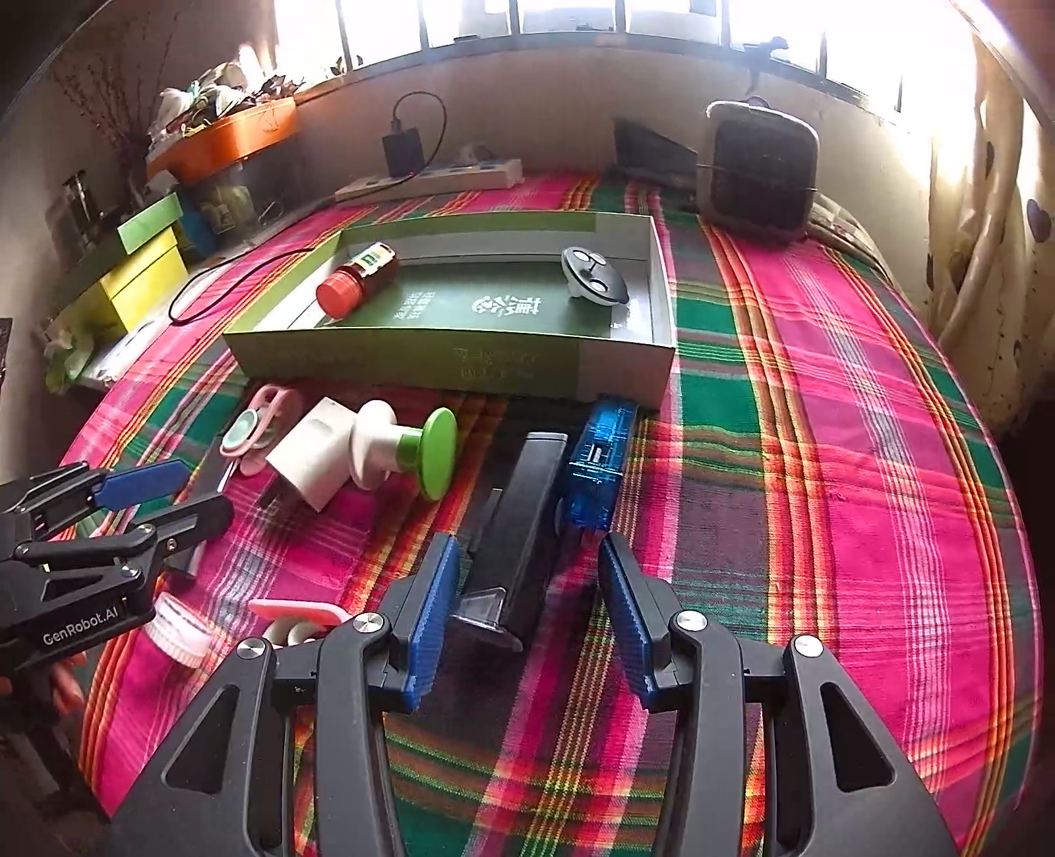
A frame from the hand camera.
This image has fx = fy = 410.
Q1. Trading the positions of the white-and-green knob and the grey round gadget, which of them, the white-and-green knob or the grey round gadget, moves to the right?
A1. the white-and-green knob

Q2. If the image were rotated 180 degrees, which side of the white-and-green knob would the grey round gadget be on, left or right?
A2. left

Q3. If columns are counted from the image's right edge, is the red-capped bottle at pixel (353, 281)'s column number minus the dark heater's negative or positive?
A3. positive

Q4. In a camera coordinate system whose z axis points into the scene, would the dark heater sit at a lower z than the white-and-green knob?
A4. no

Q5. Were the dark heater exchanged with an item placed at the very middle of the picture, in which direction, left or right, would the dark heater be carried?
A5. left

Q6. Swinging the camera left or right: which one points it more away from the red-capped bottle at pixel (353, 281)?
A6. right

